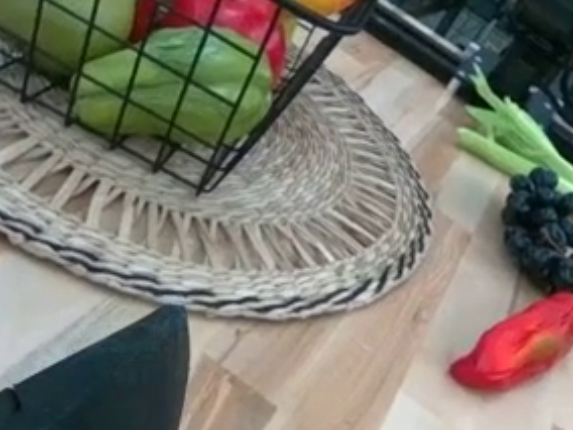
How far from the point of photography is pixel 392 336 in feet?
1.15

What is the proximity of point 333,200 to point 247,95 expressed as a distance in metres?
0.10

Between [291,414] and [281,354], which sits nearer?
[291,414]

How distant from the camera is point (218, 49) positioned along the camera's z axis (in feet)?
1.13

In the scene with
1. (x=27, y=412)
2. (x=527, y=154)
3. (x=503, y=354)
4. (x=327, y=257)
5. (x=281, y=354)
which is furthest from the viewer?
(x=527, y=154)

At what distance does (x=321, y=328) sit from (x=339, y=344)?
0.01m

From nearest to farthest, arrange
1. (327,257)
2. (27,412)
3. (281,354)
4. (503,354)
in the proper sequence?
(27,412)
(281,354)
(503,354)
(327,257)

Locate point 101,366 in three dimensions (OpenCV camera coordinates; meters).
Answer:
(-0.023, 0.019, 0.084)

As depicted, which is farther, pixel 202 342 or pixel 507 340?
pixel 507 340

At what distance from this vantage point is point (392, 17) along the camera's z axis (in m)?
0.79

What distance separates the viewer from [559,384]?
1.269 ft

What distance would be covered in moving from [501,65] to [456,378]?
0.48m

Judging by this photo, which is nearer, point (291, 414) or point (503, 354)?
point (291, 414)

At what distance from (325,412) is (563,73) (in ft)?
1.84

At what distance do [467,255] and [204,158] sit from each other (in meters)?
0.20

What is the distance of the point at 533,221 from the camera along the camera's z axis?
47.9cm

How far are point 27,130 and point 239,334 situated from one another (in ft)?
0.49

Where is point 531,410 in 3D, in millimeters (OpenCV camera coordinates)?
(138, 110, 355)

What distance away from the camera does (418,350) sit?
0.35m

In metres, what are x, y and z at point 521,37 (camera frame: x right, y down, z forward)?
(0.259, -0.195, 0.700)

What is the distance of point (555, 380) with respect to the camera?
0.39 metres

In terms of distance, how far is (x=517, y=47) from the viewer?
2.314 feet

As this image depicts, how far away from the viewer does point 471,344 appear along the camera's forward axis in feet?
1.24
